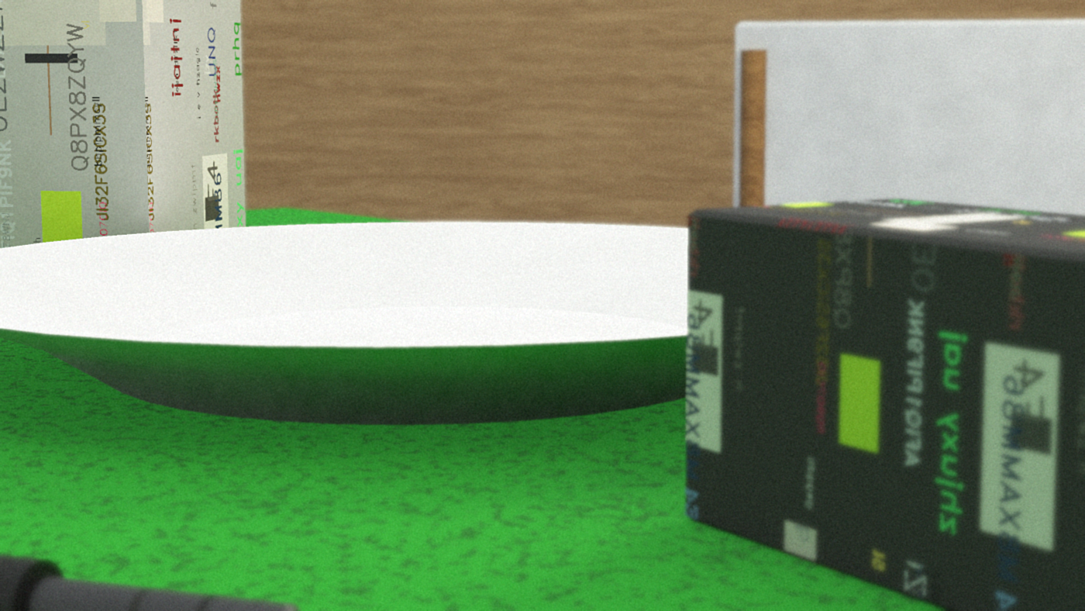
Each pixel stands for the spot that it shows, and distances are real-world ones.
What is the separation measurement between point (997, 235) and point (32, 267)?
255 mm

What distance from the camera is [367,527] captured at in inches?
9.57

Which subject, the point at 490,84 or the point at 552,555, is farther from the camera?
the point at 490,84

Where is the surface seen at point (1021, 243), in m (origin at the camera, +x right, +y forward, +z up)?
(0.051, 0.195, 0.007)

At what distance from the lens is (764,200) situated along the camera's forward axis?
2.00 meters

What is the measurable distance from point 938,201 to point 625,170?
198.1 cm

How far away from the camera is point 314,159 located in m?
4.07

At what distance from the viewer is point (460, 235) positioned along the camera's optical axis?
46.4cm

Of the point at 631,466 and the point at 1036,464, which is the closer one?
the point at 1036,464

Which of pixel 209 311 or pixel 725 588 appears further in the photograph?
pixel 209 311

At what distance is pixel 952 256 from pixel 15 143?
1.017 feet

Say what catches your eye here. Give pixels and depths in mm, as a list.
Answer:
- plate [365,306]: 429 mm

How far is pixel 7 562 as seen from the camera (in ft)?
0.62

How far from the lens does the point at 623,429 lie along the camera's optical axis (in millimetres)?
307

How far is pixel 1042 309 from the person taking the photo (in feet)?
0.62

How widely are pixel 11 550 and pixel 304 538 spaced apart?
3.7 cm

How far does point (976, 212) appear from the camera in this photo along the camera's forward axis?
235 millimetres

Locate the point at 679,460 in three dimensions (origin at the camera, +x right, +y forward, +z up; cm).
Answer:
(2.1, 28.4, -2.4)
